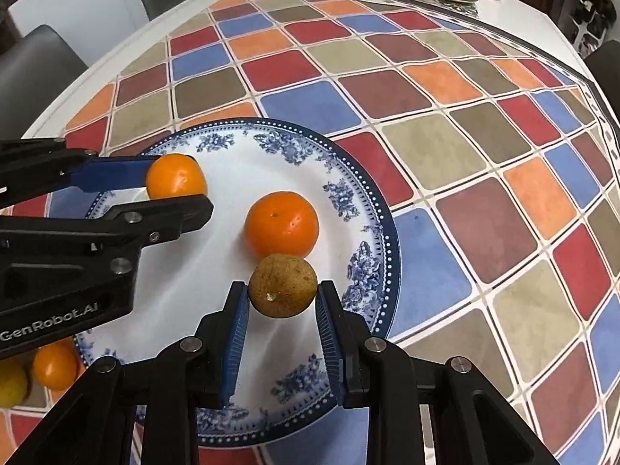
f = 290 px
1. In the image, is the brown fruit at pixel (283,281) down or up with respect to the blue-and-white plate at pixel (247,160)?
down
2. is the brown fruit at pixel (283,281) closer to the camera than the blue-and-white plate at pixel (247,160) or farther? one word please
closer
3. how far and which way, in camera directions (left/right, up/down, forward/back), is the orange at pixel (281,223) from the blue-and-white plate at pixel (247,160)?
2.4 centimetres right, 4.3 centimetres down, 6.0 centimetres back
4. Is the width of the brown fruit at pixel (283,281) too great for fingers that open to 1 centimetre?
yes
